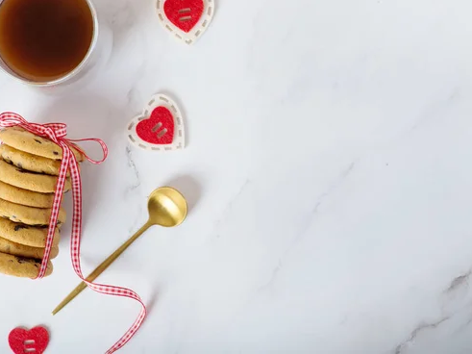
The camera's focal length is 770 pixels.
Depth reading at the gold spoon? No need to be exact.
Answer:
57 centimeters
Find the depth of the stack of cookies. No need to be exact.
Answer:
52 centimeters
Say the depth of the chocolate chip cookie at column 5, row 262. No need to be exact.
Answer:
52 centimeters
Find the distance between point column 96, row 274 and the camera. No need to be exact.
Answer:
57 centimeters
Depth of point column 168, row 179 from the viewer? No need to be exact.
Answer:
58 centimeters
